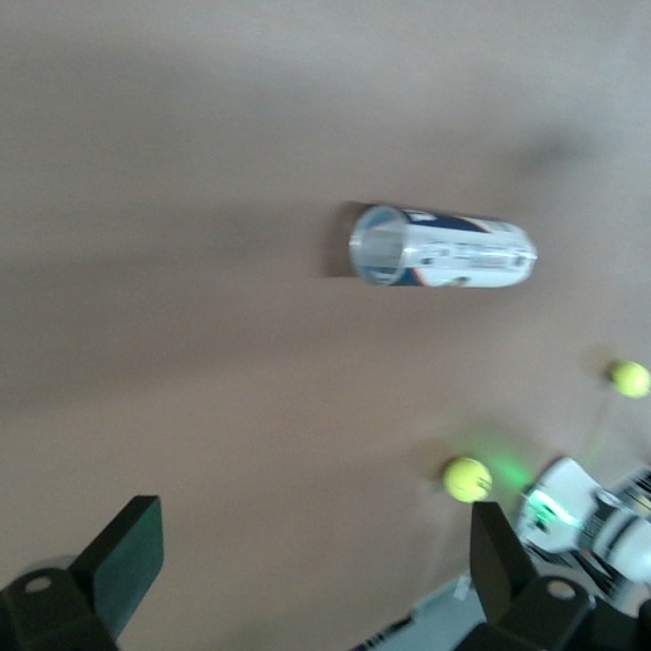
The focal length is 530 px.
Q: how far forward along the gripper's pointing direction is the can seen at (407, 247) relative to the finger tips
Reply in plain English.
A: Only counting the approach direction, the can seen at (407, 247) is forward of the fingertip plane by 31.8 centimeters.
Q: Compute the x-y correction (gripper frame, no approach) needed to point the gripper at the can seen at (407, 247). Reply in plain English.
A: The in-plane displacement from the gripper axis to the can seen at (407, 247) amounts to 6.1 centimeters right and 11.0 centimeters up.
